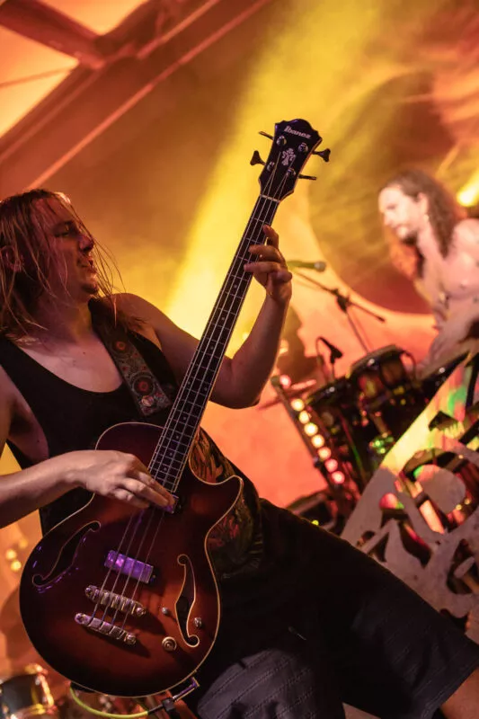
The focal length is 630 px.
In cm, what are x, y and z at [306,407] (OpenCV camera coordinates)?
(54, 38, 501)

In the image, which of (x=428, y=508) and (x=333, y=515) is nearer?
(x=428, y=508)

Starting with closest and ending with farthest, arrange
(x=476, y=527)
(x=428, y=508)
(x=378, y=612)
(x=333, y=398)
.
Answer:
(x=378, y=612) < (x=476, y=527) < (x=428, y=508) < (x=333, y=398)

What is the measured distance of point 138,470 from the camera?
4.46ft

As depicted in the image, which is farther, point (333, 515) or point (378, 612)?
point (333, 515)

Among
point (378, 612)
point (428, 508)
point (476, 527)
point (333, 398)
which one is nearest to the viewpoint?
point (378, 612)

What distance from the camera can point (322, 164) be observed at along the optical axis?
208 inches

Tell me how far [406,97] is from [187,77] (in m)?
1.79

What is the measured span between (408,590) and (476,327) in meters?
3.37

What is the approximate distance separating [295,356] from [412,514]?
217 cm

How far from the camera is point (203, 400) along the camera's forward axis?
1.60m

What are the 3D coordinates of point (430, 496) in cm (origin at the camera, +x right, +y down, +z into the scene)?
(109, 78, 355)

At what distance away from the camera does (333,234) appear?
5488 millimetres

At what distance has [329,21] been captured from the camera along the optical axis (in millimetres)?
4855

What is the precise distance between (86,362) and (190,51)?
427 cm

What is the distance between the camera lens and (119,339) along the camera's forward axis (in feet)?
5.85

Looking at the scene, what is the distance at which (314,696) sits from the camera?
1373mm

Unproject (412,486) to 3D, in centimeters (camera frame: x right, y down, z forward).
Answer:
(105, 77, 379)

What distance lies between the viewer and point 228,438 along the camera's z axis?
5.54 m

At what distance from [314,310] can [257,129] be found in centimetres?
160

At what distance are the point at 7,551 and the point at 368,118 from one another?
438 centimetres

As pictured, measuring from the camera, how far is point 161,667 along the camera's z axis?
1.33m

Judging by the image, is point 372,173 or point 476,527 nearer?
point 476,527
